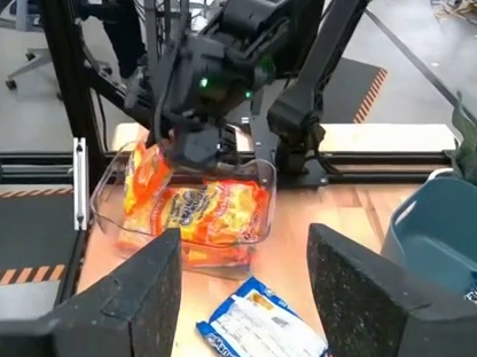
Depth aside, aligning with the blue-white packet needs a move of six centimetres to the right and twenty-eight centimetres down.
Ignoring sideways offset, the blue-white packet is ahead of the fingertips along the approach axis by twenty-nine centimetres.
